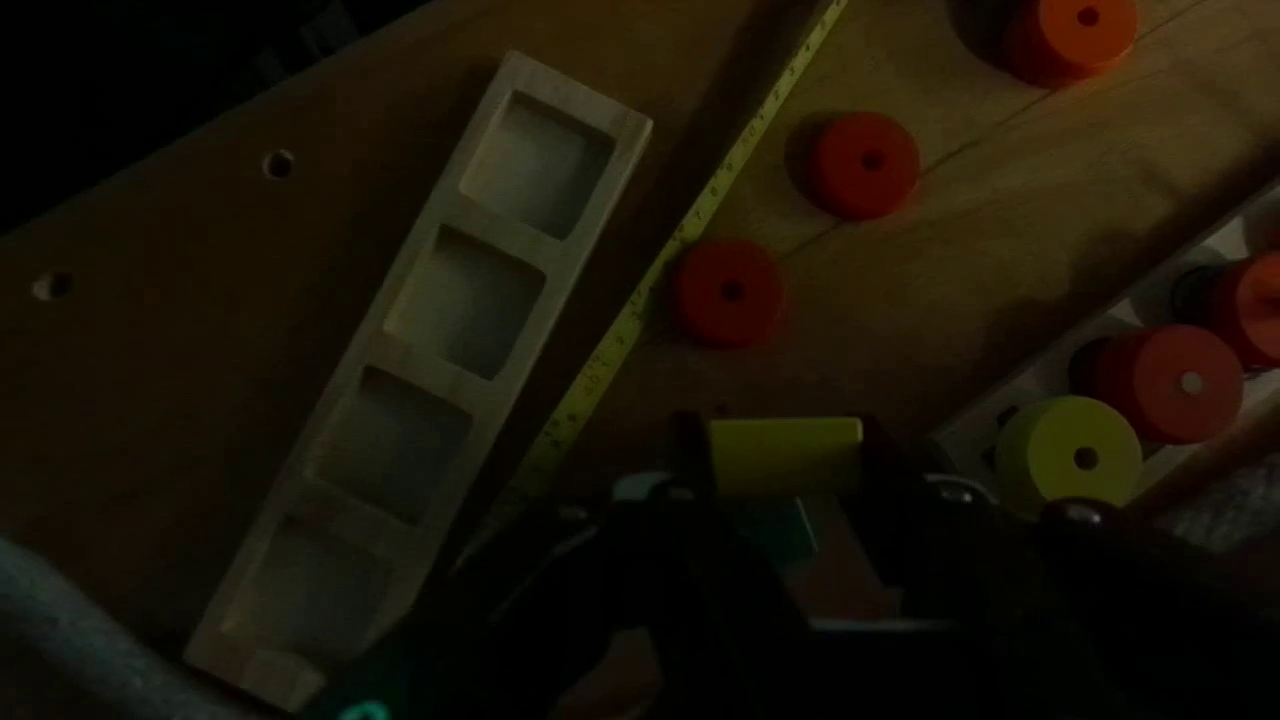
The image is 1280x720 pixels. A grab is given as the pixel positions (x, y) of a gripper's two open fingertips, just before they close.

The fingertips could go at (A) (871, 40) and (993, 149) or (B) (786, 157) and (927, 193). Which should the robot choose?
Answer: B

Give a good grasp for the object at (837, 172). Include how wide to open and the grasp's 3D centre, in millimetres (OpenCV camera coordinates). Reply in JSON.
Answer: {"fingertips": [[799, 115], [921, 227]], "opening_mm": 58, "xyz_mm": [76, -68, 257]}

